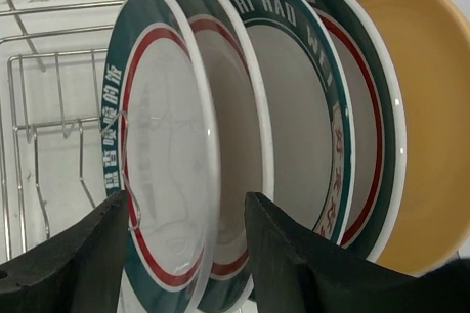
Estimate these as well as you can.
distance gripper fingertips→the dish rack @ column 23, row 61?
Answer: About 27.8cm.
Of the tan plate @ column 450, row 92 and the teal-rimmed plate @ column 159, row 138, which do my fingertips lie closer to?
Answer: The teal-rimmed plate.
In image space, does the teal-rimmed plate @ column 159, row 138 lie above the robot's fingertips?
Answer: Yes.
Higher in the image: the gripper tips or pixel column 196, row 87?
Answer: Pixel column 196, row 87.
